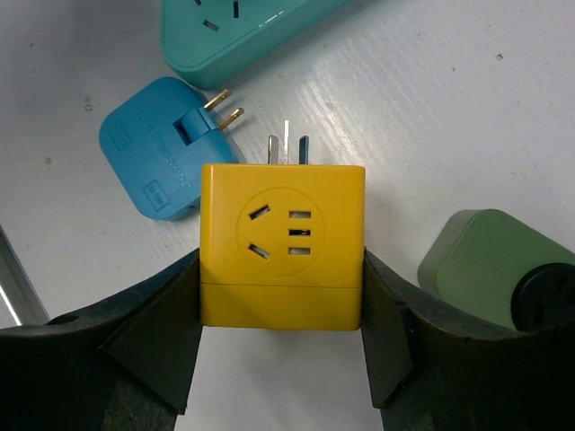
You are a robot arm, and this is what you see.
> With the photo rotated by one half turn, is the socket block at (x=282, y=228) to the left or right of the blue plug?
left
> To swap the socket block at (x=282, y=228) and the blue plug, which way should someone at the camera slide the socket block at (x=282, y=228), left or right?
left
